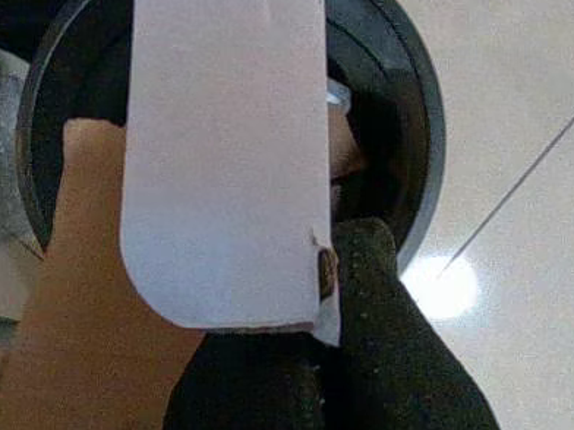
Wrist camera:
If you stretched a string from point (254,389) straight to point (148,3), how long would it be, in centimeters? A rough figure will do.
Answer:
Between point (254,389) and point (148,3), the distance is 4cm.
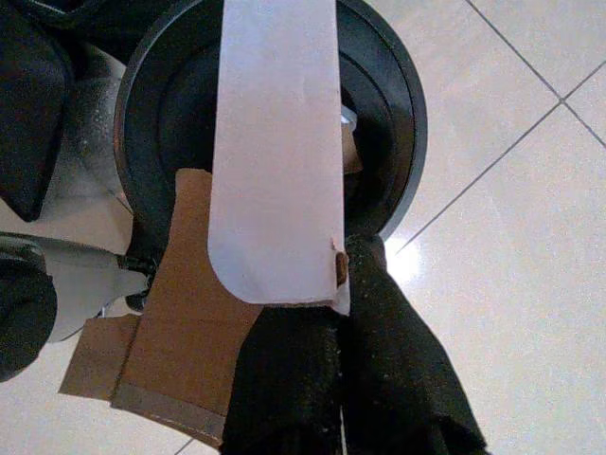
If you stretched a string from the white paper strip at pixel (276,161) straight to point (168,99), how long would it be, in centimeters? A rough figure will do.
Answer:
Between the white paper strip at pixel (276,161) and point (168,99), the distance is 31cm.
